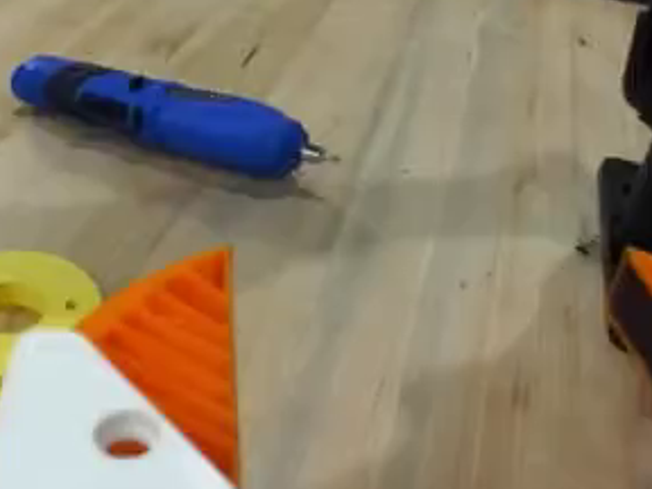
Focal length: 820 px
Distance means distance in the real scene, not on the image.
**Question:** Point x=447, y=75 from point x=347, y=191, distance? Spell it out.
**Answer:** Nine inches.

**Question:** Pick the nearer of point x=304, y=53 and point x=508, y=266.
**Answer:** Point x=508, y=266.

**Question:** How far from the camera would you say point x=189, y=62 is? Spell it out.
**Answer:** Twenty-six inches.

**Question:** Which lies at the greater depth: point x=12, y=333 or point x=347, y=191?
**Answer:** Point x=347, y=191.

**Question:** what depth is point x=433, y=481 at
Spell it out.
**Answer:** Fourteen inches.

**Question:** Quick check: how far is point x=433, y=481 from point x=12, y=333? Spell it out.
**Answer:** Eight inches.

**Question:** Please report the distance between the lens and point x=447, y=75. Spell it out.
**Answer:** Twenty-eight inches.

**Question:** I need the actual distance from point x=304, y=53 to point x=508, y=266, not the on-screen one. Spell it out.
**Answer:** Twelve inches.

